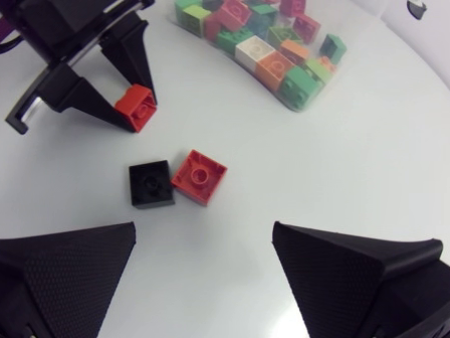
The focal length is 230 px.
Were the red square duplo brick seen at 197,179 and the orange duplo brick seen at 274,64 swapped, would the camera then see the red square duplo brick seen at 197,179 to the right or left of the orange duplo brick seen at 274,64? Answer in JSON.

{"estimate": "right"}

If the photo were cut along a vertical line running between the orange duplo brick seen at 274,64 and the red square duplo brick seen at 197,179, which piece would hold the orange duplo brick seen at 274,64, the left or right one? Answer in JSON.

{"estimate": "right"}

